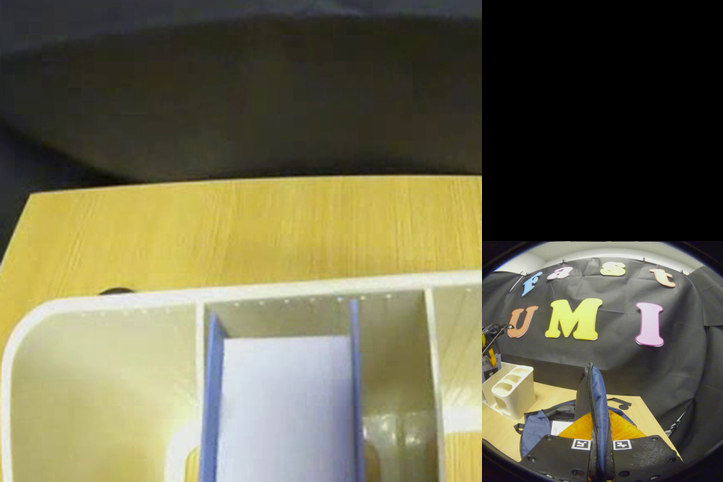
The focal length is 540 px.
front-most of the spot at <290, 457>, the wooden desk at <174, 237>: The spot at <290, 457>.
measured depth of the spot at <351, 463>: 4.5 inches.
deeper object, the spot at <227, 477> vs the spot at <229, 186>: The spot at <229, 186>.
the spot at <294, 382> camera distance: 5.3 inches.
the spot at <141, 231> depth: 17.6 inches.
the wooden desk at <174, 237> distance from the spot at <227, 477>: 13.0 inches.
